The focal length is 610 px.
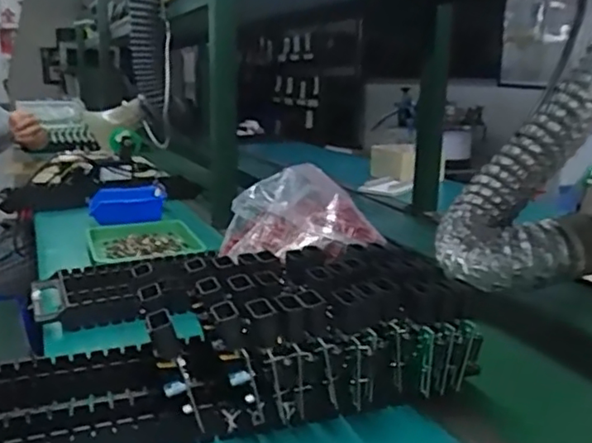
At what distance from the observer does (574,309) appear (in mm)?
790

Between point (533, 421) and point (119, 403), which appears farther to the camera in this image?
point (533, 421)

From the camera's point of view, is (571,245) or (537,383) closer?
(537,383)

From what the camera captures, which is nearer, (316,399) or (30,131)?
(316,399)

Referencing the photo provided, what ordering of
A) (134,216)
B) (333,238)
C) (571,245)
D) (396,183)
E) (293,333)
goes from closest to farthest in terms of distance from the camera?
(293,333), (571,245), (333,238), (134,216), (396,183)

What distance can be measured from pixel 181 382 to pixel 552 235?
0.461m

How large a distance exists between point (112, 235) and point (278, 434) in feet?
2.032

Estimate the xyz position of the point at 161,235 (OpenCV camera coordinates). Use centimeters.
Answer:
(-22.8, 2.3, 104.3)

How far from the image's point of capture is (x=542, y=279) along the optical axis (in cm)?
70.1

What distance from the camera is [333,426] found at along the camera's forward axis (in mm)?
516

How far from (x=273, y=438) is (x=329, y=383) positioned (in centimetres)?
6.7

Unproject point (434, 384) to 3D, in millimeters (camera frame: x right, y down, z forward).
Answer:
(117, 138, 519)

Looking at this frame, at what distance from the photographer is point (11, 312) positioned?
161.2cm

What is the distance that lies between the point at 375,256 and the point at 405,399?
0.141m

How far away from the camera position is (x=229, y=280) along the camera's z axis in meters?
0.533

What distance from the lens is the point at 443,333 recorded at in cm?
51.1

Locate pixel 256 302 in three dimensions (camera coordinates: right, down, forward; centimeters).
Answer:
(-3.1, 6.4, 48.9)

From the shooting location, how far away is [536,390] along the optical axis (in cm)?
59.0

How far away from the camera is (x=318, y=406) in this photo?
51.5 cm

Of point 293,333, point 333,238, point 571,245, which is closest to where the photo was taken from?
point 293,333

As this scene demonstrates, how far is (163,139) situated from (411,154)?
664mm

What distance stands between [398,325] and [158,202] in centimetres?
68.6

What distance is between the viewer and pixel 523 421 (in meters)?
0.558
